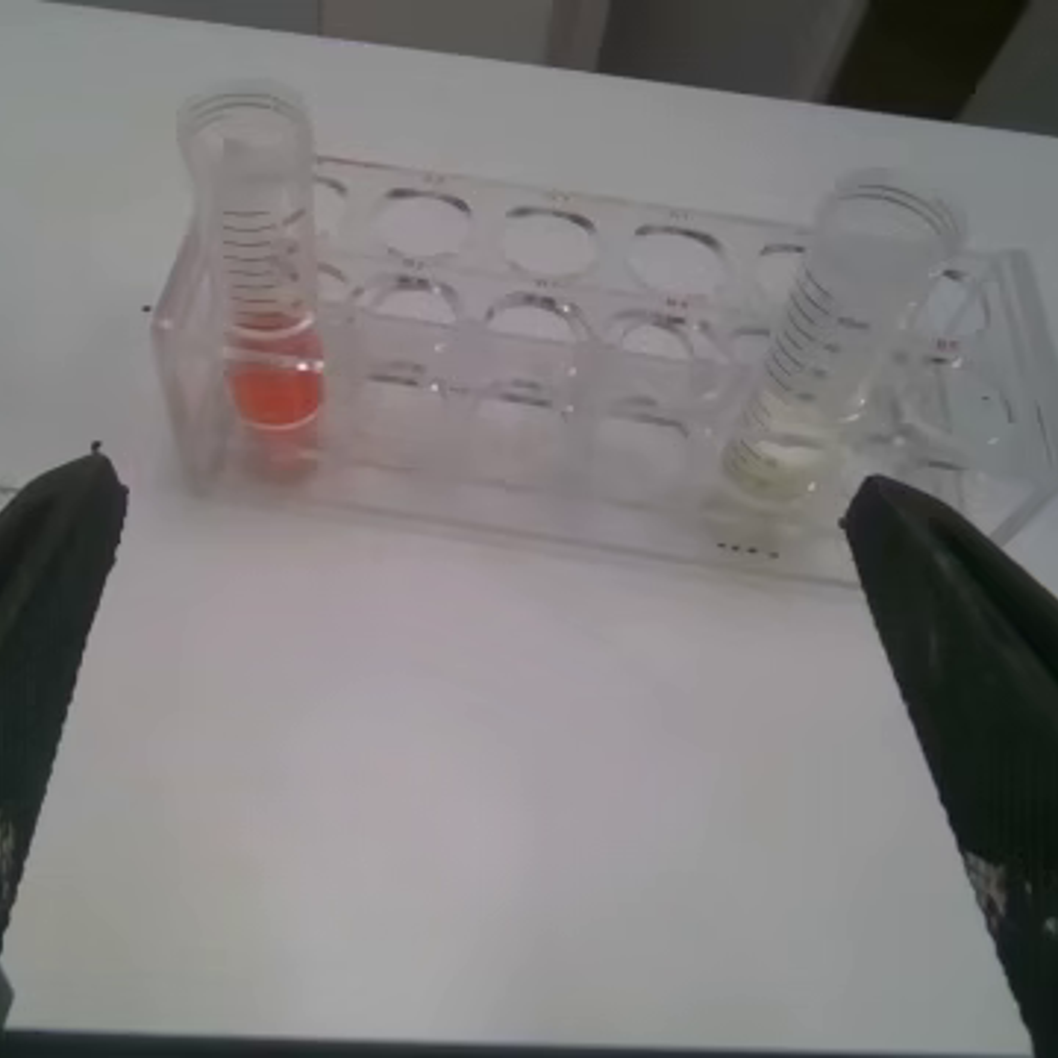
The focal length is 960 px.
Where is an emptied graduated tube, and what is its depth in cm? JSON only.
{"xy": [245, 130], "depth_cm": 22.3}
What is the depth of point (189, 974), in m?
0.231
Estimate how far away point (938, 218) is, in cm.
20.4
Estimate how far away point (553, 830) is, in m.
0.251
